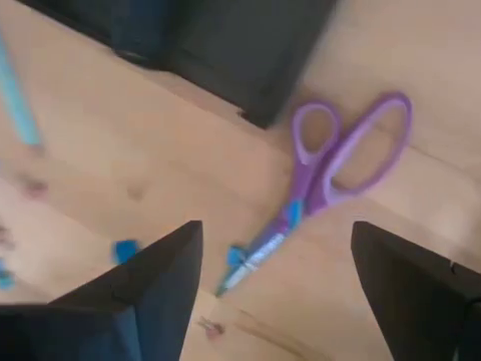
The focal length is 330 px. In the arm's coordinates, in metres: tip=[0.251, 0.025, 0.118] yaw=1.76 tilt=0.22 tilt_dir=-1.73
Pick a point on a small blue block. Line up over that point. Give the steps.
Small blue block: at (127, 247)
Spot straight below the gripper: (305, 159)
Error right in the picture ≈ -0.143 m
Error up in the picture ≈ -0.082 m
Picture right, in the arm's axes = (cos(yaw), sin(yaw)) = (cos(1.76), sin(1.76)) = (-0.188, 0.982)
Picture up, in the arm's axes = (-sin(yaw), cos(yaw)) = (-0.982, -0.188)
Move = error right * picture right + error up * picture up = -0.143 * (-0.188, 0.982) + (-0.082) * (-0.982, -0.188) = (0.107, -0.125) m
New position = tip + move = (0.251, 0.025) + (0.107, -0.125) = (0.358, -0.100) m
Length of the move = sqrt(0.107^2 + (-0.125)^2) = 0.165 m
Lined up to begin with (within 0.02 m)? 0.165 >= 0.02, so no
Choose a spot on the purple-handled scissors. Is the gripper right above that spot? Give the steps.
Purple-handled scissors: at (314, 196)
Spot straight below the gripper: (305, 159)
Error right in the picture ≈ 0.007 m
Error up in the picture ≈ -0.026 m
Picture right, in the arm's axes = (cos(yaw), sin(yaw)) = (cos(1.76), sin(1.76)) = (-0.188, 0.982)
Picture up, in the arm's axes = (-sin(yaw), cos(yaw)) = (-0.982, -0.188)
Move = error right * picture right + error up * picture up = 0.007 * (-0.188, 0.982) + (-0.026) * (-0.982, -0.188) = (0.024, 0.012) m
New position = tip + move = (0.251, 0.025) + (0.024, 0.012) = (0.275, 0.037) m
Length of the move = sqrt(0.024^2 + 0.012^2) = 0.027 m
Lined up (within 0.02 m)? 0.027 >= 0.02, so no
